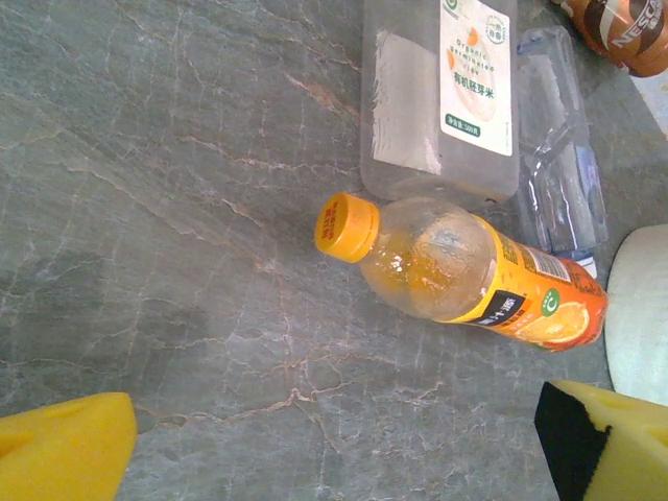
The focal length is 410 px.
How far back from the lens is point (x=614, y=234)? 416 millimeters
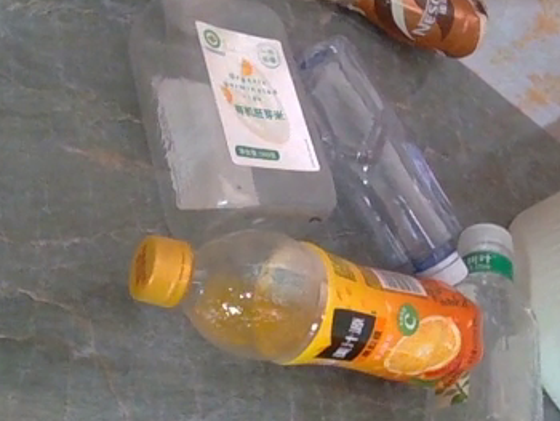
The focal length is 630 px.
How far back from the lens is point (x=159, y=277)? 269 millimeters
